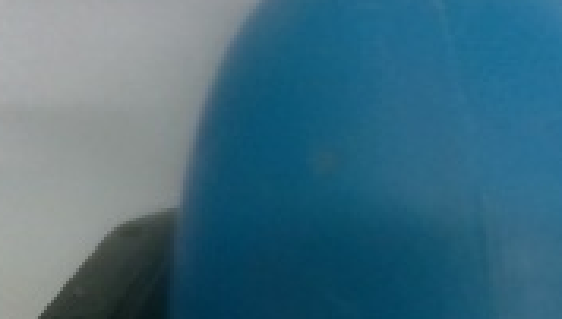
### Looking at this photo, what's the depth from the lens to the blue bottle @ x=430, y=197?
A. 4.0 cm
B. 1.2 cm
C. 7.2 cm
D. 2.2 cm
C

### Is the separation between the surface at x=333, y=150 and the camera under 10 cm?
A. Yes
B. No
A

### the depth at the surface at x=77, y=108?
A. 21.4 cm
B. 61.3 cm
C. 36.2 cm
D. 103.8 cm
A

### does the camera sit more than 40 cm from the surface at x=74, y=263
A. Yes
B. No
B

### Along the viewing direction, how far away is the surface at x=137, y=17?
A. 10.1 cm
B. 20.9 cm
B

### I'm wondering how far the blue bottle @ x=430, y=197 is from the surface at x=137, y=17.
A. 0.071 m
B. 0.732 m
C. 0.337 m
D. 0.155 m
D

